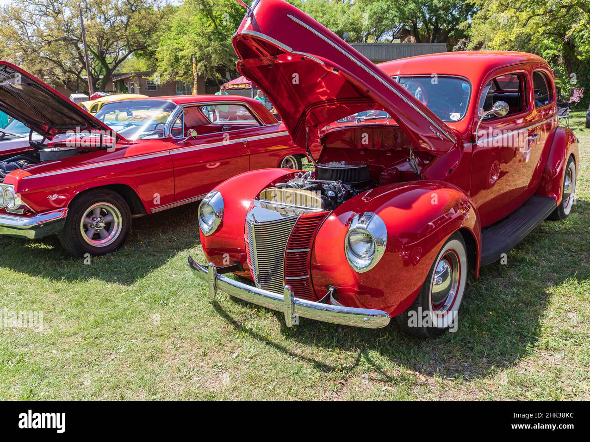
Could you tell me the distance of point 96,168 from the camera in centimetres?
490

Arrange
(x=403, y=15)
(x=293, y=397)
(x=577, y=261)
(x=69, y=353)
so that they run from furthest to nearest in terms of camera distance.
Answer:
(x=403, y=15)
(x=577, y=261)
(x=69, y=353)
(x=293, y=397)

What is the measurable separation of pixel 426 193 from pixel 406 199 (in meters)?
0.19

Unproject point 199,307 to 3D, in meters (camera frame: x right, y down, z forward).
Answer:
(-0.84, 0.76, 3.81)

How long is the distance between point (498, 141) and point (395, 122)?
1040 millimetres

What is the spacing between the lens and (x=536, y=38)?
16257 millimetres

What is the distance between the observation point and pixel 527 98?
455cm

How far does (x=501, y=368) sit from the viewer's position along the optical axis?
9.45ft

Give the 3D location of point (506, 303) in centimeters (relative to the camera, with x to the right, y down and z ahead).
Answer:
(177, 69, 361)

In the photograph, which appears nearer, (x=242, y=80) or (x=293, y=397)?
(x=293, y=397)

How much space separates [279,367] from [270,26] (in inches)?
89.5

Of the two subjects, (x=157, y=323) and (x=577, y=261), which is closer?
(x=157, y=323)

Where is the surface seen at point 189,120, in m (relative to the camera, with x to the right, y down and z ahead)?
(-1.53, -1.46, 6.29)

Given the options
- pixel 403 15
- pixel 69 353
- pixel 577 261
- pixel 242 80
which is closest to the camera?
pixel 69 353

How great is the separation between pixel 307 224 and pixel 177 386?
1.39m

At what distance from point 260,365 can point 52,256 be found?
3.30 meters

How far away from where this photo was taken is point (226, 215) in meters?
3.58

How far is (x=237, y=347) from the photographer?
3239mm

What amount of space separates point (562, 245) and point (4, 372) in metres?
5.31

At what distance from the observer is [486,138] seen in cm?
389

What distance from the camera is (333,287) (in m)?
2.87

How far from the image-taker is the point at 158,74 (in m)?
33.3

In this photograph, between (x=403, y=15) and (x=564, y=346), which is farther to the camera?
(x=403, y=15)
